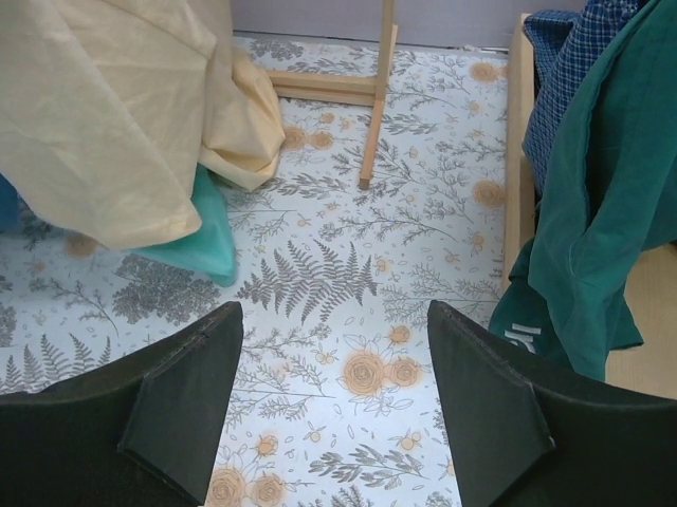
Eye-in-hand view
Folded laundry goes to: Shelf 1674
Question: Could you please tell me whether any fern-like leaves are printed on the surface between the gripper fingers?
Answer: Yes, fern-like leaves are printed there.

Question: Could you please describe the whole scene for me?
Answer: Two dark gripper fingers reach in over a pale surface with a botanical print. A draped cream cloth is at the upper left, with something teal beneath it, and a thin stand is near the top. Dark green and blue checked fabrics hang on the right.

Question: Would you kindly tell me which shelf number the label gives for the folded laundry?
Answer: The label gives shelf 1674.

Question: how far past the spot at pixel (143,185) is the flowered table cloth located at (349,285), depth-wise
Roughly is fine.
Answer: 188 millimeters

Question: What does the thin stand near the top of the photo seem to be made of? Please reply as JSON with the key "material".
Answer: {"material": "wood"}

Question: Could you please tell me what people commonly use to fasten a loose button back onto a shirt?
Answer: A needle and thread.

Question: how far away is the spot at pixel (262,18) from the camera in this shot
Roughly is fine.
Answer: 623 millimeters

Question: Is the spot at pixel (42,300) more than 700 millimeters from where the picture was taken? Yes or no?
Answer: No

